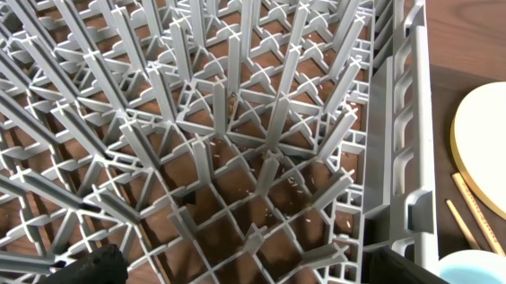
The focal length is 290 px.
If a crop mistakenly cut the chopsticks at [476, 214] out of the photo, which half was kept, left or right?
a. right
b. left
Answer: b.
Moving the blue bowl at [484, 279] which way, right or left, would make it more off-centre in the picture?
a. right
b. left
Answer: a.
